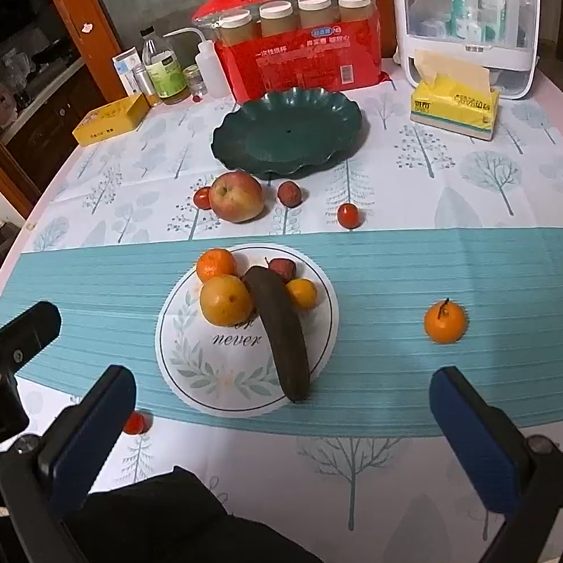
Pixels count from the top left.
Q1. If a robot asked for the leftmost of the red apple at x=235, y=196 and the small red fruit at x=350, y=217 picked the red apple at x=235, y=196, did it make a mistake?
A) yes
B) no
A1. B)

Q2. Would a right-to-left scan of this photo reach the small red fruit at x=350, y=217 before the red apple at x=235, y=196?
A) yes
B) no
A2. A)

